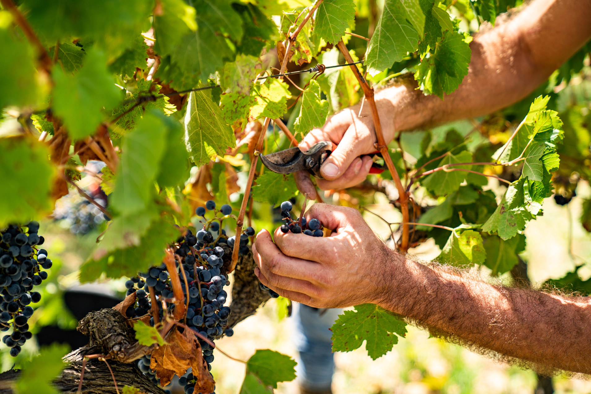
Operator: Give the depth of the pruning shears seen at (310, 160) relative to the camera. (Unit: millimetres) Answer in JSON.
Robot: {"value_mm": 614}
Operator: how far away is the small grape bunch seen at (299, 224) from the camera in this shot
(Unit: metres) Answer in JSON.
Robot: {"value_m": 0.556}
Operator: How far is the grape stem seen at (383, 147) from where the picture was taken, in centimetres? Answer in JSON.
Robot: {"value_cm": 64.8}
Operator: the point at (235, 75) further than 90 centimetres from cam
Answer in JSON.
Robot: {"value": false}
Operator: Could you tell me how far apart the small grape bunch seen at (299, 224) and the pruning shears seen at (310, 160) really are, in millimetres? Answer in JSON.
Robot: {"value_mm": 97}
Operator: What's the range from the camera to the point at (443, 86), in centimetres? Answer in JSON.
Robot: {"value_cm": 60.5}
